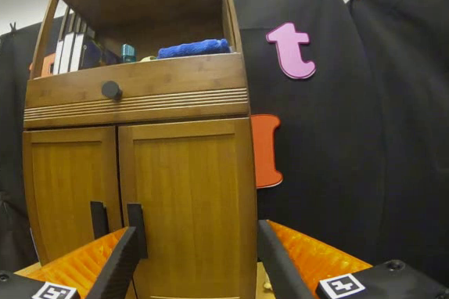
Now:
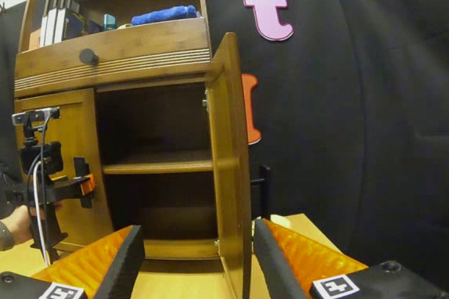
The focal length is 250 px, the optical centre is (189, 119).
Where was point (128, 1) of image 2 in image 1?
[147, 30]
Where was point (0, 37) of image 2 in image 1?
[9, 60]
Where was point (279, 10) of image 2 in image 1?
[302, 46]
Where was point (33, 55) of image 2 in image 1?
[46, 82]
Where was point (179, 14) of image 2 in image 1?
[212, 48]
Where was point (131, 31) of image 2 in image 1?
[159, 65]
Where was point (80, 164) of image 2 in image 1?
[97, 209]
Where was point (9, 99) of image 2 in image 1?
[16, 127]
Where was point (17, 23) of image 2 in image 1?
[29, 46]
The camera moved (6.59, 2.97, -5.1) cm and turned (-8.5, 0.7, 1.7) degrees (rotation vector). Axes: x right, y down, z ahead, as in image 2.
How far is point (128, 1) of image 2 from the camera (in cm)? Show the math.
In image 1: (147, 30)
Lens distortion: too large to triangulate
Depth by eye: about 98.3 cm
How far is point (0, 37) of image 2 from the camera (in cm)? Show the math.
In image 1: (9, 60)
Lens distortion: too large to triangulate
Depth by eye: about 115.7 cm
